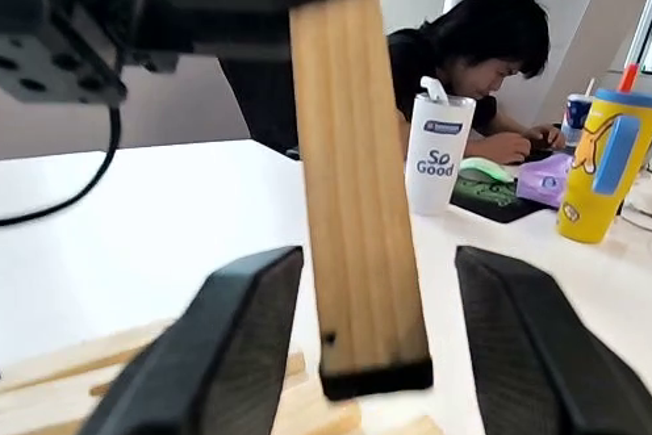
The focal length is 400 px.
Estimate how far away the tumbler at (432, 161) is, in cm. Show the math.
Actual span ≈ 17.1 cm
Opposite edges: (422, 215), (446, 94)
Span in pixels = √((446 - 422)² + (215 - 94)²) = 123 px
Distance from the camera = focal length · actual span / span in pixels = 400 · 17.1 / 123 = 55.6 cm
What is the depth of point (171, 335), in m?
0.062
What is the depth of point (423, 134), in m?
0.551
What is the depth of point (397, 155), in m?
0.110
